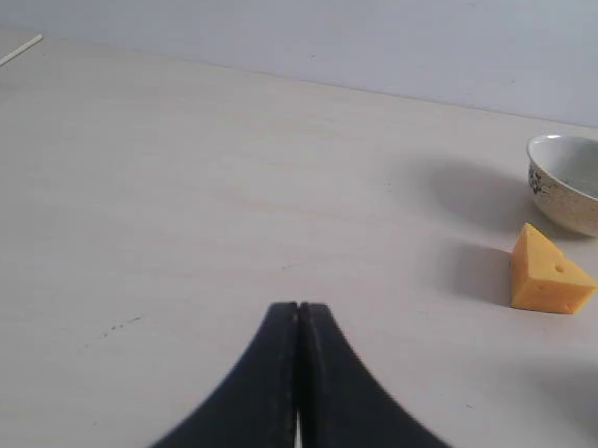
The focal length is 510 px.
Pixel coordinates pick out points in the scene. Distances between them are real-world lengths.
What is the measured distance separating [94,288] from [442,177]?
338 millimetres

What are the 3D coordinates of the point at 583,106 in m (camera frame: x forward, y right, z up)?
(0.651, 0.362, 0.150)

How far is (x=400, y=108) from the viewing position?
63.8 cm

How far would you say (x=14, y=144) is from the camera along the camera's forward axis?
1.539 ft

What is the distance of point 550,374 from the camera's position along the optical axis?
0.328 meters

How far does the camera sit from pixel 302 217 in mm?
432

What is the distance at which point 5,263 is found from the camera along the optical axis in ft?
1.168

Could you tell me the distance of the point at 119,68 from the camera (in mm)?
624

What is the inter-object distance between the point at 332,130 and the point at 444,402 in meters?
0.340

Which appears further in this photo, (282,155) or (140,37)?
(140,37)

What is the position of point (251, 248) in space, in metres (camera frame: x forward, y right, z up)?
(0.395, -0.037, -0.019)

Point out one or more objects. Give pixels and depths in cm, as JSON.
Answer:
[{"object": "cheese wedge", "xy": [549, 273], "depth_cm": 35.3}]

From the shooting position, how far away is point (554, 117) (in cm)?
66.3

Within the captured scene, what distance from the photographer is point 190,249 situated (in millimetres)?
386

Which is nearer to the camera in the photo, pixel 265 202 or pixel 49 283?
pixel 49 283

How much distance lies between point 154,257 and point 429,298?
0.202m

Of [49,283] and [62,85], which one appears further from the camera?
[62,85]

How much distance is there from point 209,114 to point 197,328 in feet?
0.990
